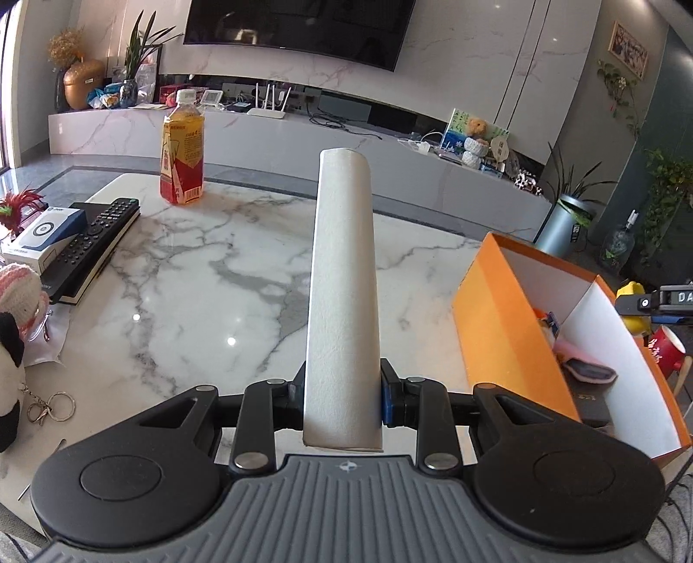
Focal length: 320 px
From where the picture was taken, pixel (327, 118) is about 62 in away.
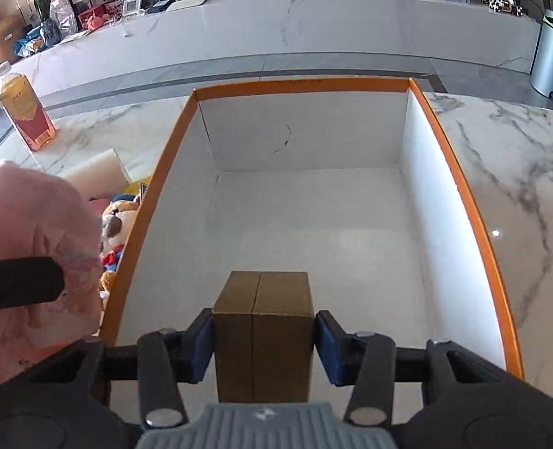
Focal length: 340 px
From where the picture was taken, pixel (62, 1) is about 59 in away.
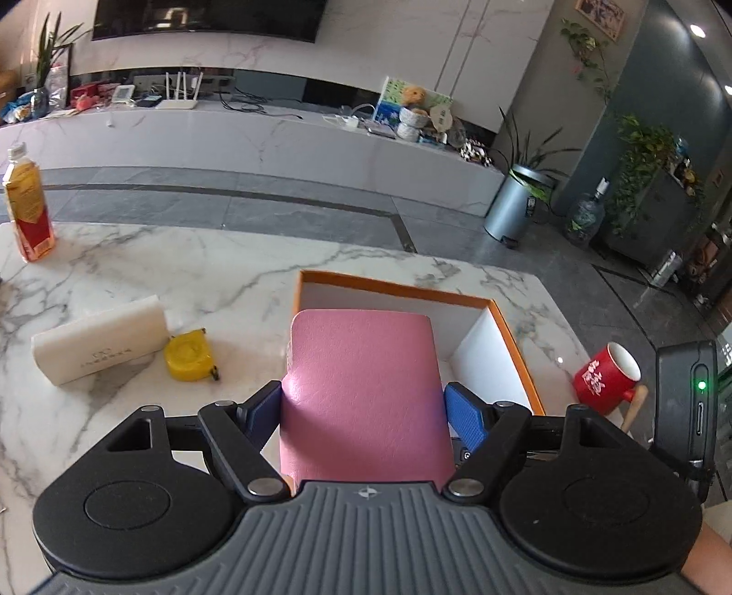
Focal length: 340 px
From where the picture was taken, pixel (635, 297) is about 77 in away.
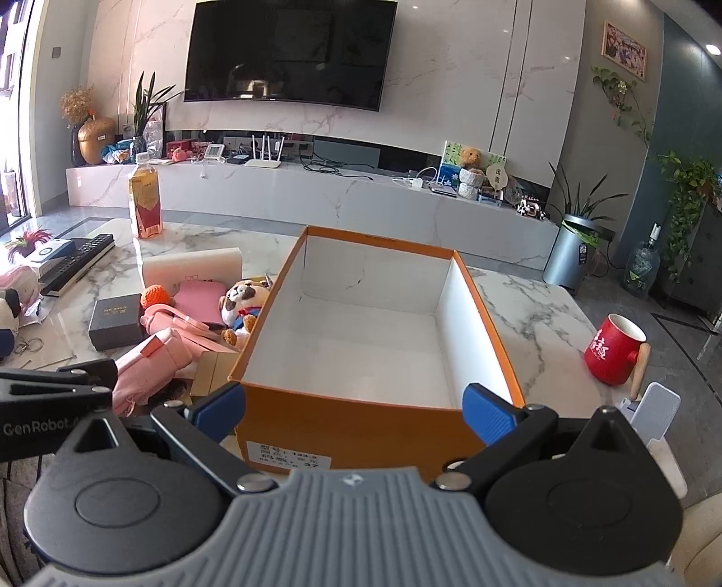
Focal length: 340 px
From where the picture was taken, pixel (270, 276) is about 22 in away.
